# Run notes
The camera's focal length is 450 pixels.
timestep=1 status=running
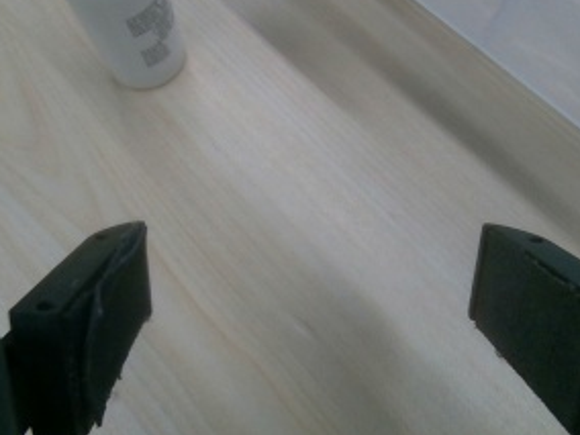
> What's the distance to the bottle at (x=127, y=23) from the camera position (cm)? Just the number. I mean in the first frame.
13.6
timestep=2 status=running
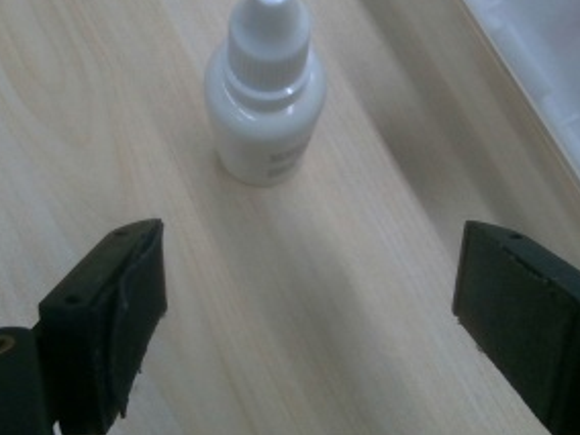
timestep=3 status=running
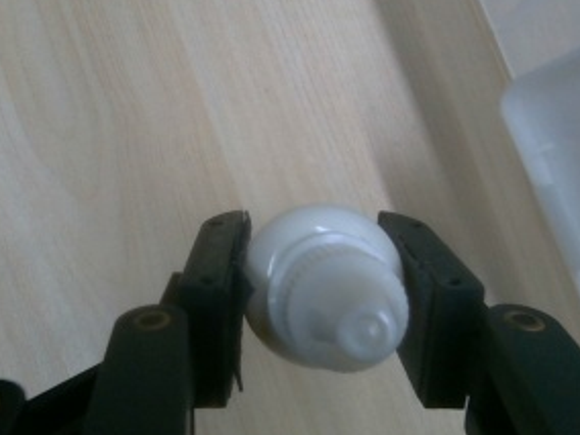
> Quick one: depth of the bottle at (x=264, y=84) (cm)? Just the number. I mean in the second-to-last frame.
9.5
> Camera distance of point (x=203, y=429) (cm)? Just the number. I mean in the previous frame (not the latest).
14.1
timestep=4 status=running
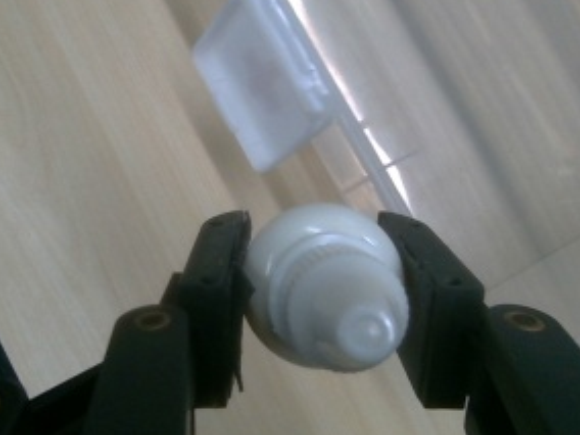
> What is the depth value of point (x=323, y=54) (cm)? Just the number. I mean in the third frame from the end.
16.5
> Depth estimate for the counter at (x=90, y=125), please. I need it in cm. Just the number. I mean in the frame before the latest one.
14.8
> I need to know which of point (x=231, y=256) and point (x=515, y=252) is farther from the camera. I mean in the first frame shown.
point (x=231, y=256)
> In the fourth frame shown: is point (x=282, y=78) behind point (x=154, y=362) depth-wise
Yep
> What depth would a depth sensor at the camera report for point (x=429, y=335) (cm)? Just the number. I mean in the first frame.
14.5
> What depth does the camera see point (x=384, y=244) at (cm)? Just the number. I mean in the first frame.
15.3
